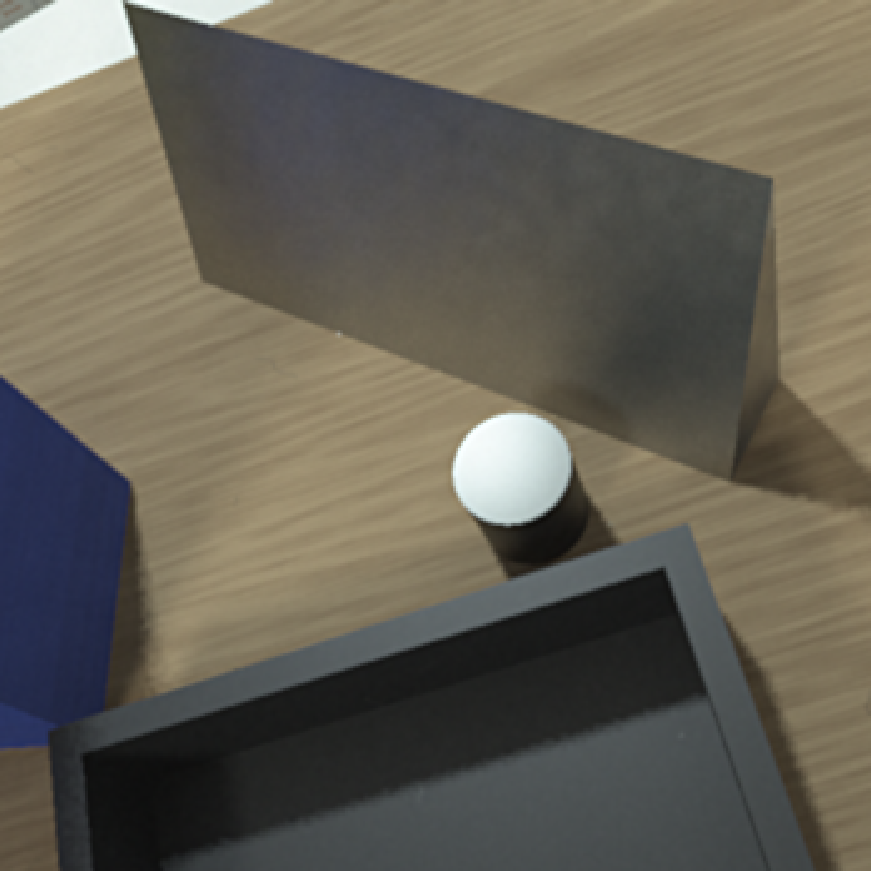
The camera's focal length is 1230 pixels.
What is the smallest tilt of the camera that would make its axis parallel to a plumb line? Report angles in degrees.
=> 30
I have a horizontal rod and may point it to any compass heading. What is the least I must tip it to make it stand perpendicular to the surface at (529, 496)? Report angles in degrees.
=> 90
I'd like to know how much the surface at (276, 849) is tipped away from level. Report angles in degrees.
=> 0
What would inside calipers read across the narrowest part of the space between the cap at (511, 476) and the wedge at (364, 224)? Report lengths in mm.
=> 9
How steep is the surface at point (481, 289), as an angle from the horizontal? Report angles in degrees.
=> 70
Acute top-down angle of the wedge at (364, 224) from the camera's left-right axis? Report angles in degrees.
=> 29
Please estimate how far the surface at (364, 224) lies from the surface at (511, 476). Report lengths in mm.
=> 55
